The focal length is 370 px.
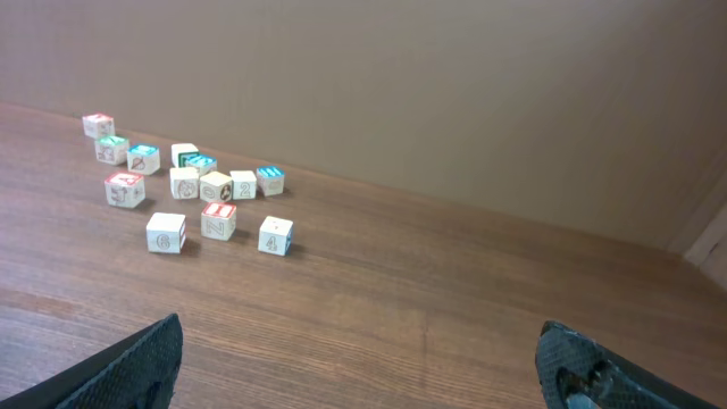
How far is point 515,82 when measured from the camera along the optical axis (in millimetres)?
544

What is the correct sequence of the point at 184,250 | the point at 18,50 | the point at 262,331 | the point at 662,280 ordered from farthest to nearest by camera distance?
the point at 18,50 > the point at 662,280 > the point at 184,250 > the point at 262,331

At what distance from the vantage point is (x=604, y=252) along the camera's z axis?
0.580 metres

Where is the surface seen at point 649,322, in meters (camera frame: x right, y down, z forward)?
(0.345, 0.142, 0.435)

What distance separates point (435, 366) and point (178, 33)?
57.7cm

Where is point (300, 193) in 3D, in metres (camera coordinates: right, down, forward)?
(-0.088, -0.014, 0.548)

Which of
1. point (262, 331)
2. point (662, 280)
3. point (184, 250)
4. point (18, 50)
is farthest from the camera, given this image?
point (18, 50)

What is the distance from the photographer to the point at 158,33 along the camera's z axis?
1.834ft

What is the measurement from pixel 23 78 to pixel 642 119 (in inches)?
39.29

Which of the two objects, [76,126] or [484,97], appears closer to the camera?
[484,97]

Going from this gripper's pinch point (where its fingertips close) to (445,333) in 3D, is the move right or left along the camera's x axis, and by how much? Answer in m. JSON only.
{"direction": "right", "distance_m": 0.083}

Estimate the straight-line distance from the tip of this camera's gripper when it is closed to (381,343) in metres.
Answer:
0.248

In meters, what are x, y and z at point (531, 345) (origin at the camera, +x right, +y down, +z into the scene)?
(0.169, 0.141, 0.361)

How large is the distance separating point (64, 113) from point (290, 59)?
41.9 cm

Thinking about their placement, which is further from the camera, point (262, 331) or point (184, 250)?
point (184, 250)

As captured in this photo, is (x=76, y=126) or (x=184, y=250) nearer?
(x=184, y=250)

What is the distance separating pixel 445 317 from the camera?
37.3cm

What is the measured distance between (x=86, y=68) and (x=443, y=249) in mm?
632

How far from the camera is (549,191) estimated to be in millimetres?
614

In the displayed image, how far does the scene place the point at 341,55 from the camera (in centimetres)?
54.9

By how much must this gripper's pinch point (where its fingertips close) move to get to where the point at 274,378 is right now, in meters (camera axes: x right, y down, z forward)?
(-0.064, 0.097, 0.180)

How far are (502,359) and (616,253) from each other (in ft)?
1.240

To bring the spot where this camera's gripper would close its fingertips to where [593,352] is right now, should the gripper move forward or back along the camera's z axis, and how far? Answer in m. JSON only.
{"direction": "back", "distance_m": 0.021}

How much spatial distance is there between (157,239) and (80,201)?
0.140 meters

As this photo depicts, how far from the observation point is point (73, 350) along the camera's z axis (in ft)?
0.860

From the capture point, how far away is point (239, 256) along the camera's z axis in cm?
39.2

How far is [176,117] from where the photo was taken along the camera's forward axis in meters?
0.617
